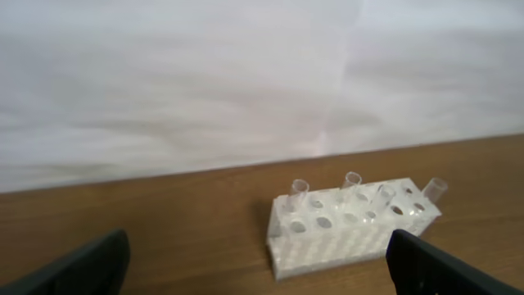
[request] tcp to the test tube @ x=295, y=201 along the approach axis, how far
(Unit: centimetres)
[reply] 16.2 centimetres.
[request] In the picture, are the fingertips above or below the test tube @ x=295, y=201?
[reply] Below.
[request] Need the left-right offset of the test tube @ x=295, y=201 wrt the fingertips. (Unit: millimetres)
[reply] Right by 32 millimetres.
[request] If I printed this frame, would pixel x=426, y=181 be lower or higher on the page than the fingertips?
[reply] Higher.
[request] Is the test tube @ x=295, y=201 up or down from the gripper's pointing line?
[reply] Down.
